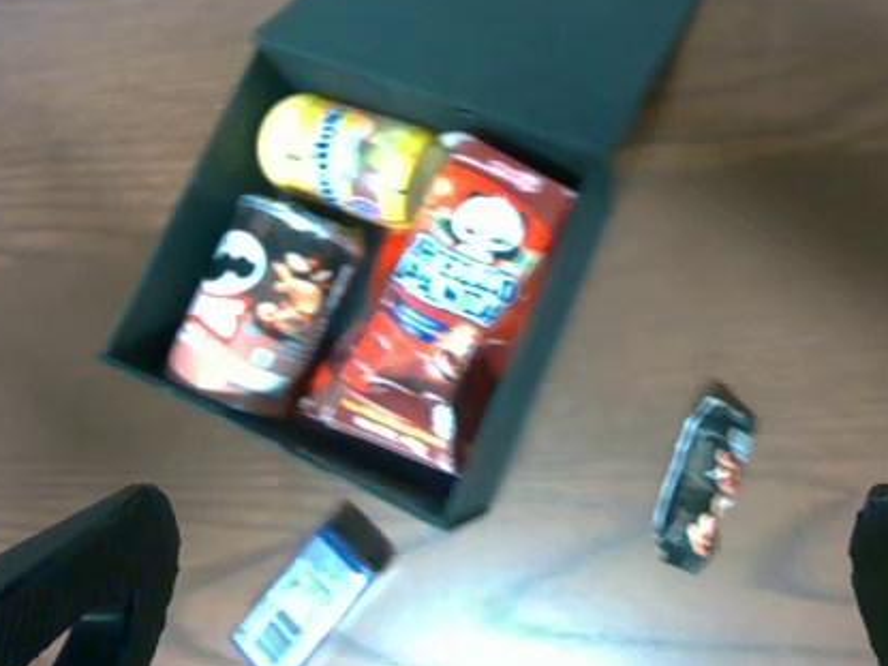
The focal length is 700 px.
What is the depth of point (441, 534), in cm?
37.0
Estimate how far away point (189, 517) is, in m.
0.40
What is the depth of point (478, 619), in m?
0.36
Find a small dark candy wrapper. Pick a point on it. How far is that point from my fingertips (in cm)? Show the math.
Where the fingertips would meet: pixel (509, 541), depth ≈ 9.5 cm
Small dark candy wrapper: pixel (715, 446), depth ≈ 33.7 cm
Forward = object depth - fingertip depth = 33.7 - 9.5 = 24.2 cm
Right of the fingertips ≈ 10.0 cm
Down from the fingertips ≈ 4.3 cm
Straight-line distance = √(forward² + right² + down²) = √(24.2² + 10.0² + 4.3²) = 26.5 cm
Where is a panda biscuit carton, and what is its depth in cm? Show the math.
Pixel: (401, 399)
Opposite edges: (377, 442), (517, 163)
Apparent size = √((517 - 377)² + (442 - 163)²) = 312 px
Real size ≈ 13.7 cm
Distance = focal length × real size / apparent size = 700 × 13.7 / 312 = 30.7 cm
